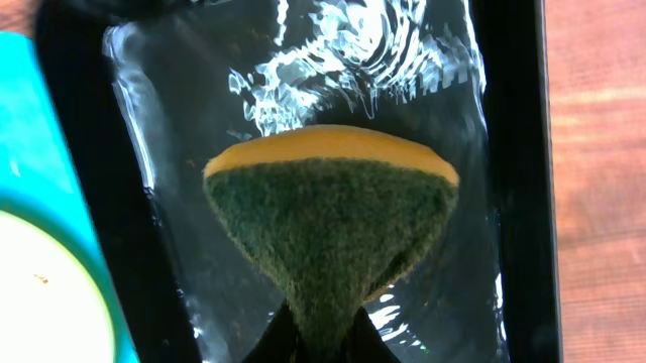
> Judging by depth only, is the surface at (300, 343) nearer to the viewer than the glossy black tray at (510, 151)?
yes
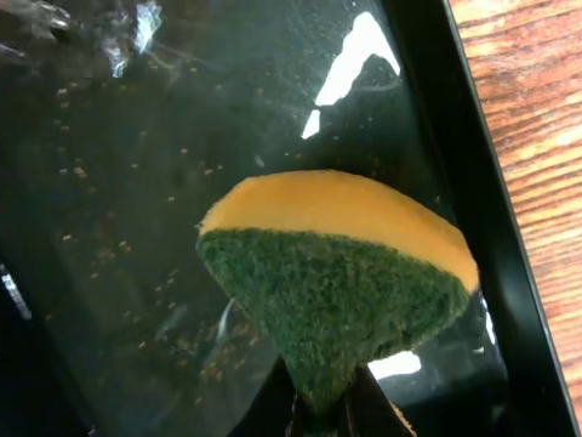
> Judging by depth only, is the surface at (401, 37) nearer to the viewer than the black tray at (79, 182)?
yes
